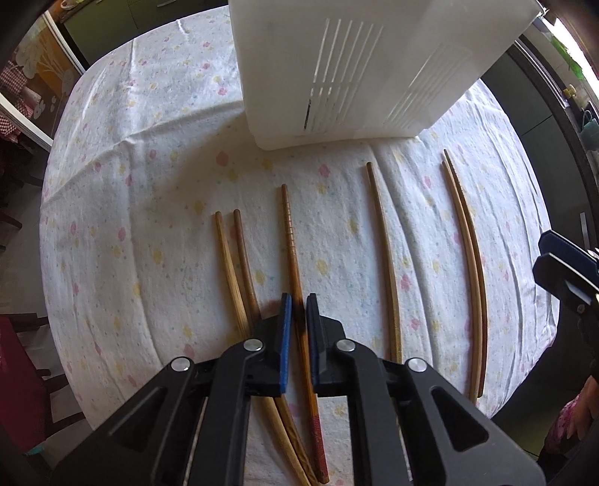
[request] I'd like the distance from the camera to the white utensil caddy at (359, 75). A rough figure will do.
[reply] 0.08 m
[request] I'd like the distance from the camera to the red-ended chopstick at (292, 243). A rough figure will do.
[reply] 0.14 m
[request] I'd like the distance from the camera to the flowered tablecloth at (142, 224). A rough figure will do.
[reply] 0.13 m
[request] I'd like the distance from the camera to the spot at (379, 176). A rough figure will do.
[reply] 0.15 m
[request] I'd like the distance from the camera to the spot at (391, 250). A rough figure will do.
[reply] 0.14 m
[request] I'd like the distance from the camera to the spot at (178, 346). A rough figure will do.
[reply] 0.12 m
